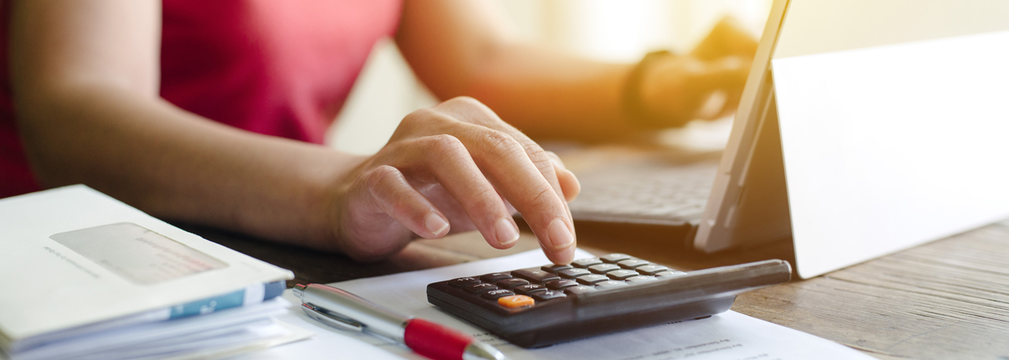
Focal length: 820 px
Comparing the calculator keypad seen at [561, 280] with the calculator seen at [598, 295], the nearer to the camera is the calculator.
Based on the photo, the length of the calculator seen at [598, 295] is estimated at thirteen centimetres.
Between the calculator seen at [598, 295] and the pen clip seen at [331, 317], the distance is ten centimetres.
